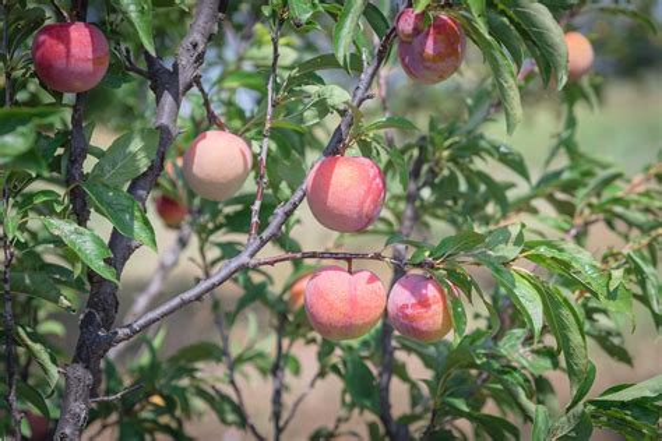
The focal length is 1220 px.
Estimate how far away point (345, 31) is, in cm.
84.1
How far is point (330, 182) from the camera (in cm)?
87.1
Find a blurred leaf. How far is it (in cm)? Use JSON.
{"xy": [84, 246], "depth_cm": 83.7}
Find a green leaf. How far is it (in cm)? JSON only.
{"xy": [566, 334], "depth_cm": 87.6}
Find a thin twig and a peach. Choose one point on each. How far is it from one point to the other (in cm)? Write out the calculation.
Thin twig: pixel (270, 229), depth ≈ 87.7 cm
Peach: pixel (344, 302), depth ≈ 89.1 cm
Offset across the image ≈ 7.6 cm
Depth offset = 89.1 - 87.7 = 1.4 cm
Total distance = √(offset across the image² + depth offset²) = √(7.6² + 1.4²) = 7.7 cm
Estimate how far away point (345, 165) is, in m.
0.87
